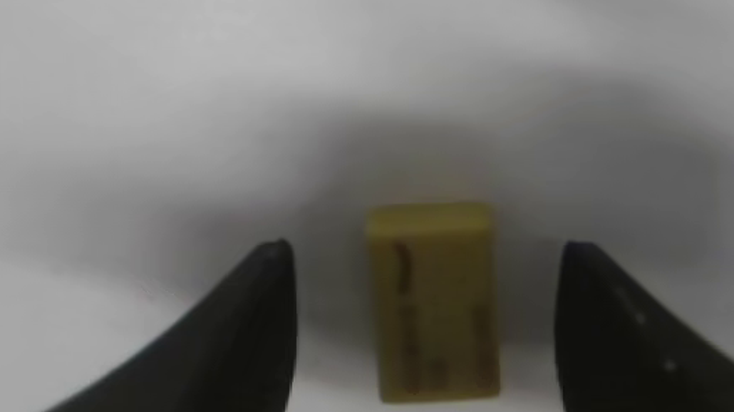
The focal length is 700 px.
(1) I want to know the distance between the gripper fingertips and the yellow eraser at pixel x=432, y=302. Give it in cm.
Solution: Around 0.4 cm to the yellow eraser at pixel x=432, y=302.
